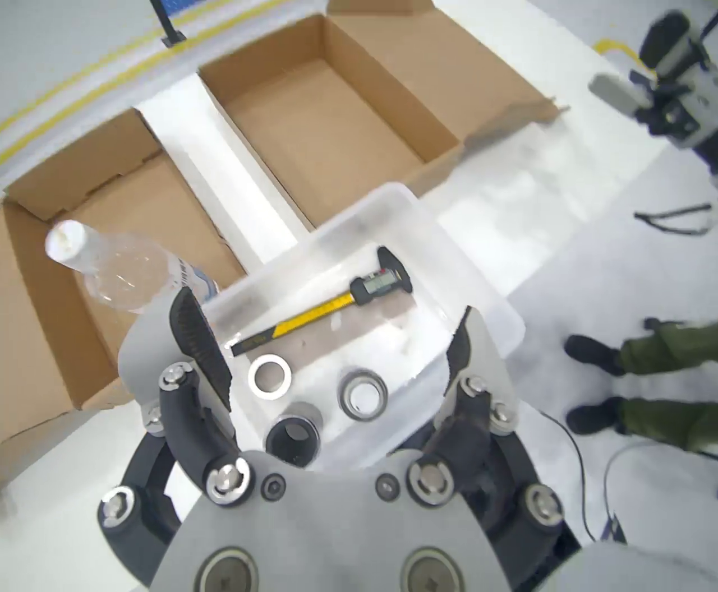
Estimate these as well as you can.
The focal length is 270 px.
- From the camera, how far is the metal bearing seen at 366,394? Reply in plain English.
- The depth is 22.4 cm.
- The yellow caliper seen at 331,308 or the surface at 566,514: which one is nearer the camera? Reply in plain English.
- the yellow caliper seen at 331,308
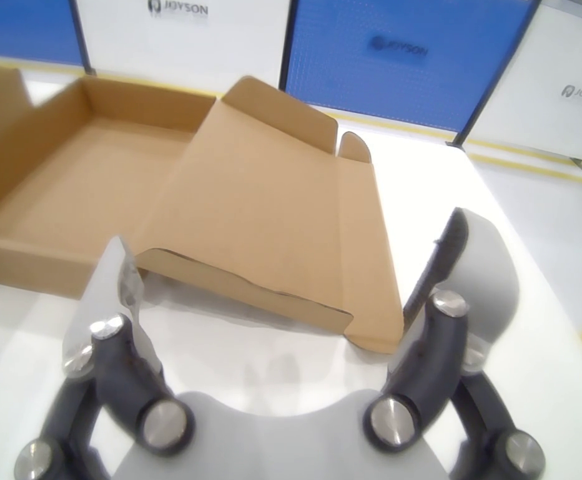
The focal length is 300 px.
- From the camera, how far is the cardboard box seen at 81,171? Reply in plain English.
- The depth is 38.4 cm.
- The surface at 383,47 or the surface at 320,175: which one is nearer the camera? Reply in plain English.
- the surface at 320,175
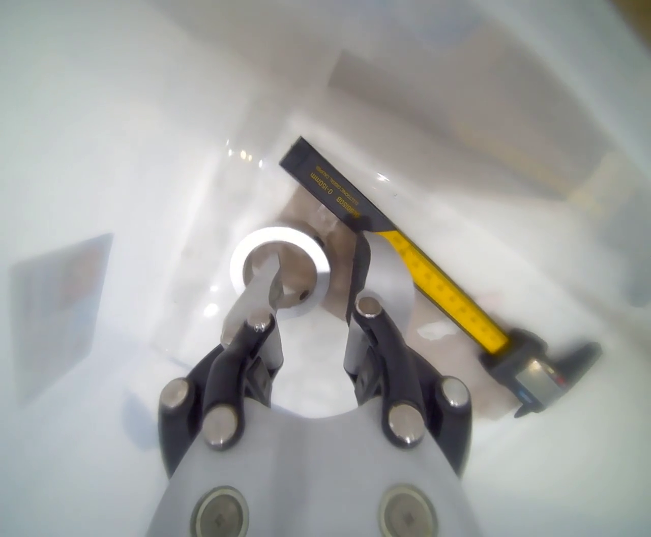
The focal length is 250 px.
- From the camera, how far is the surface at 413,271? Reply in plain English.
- The depth is 12.4 cm.
